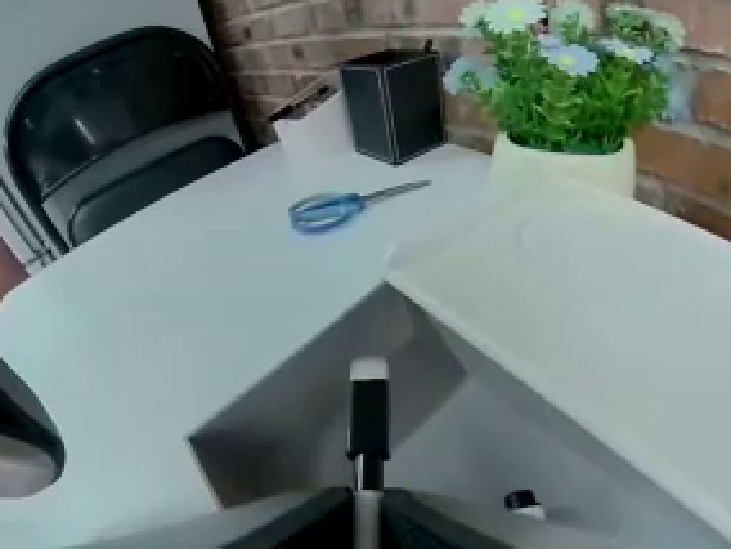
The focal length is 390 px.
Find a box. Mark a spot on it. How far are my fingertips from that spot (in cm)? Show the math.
Where the fingertips would meet: pixel (350, 487), depth ~ 10.7 cm
Box: pixel (397, 99), depth ~ 40.5 cm
Ahead = object depth - fingertip depth = 40.5 - 10.7 = 29.8 cm
Right of the fingertips ~ 3.2 cm
Down from the fingertips ~ -28.2 cm
Distance = sqrt(ahead**2 + right**2 + down**2) = sqrt(29.8**2 + 3.2**2 + (-28.2)**2) = 41.2 cm
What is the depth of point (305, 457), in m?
0.201
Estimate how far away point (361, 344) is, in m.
0.207
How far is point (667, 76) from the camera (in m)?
0.235
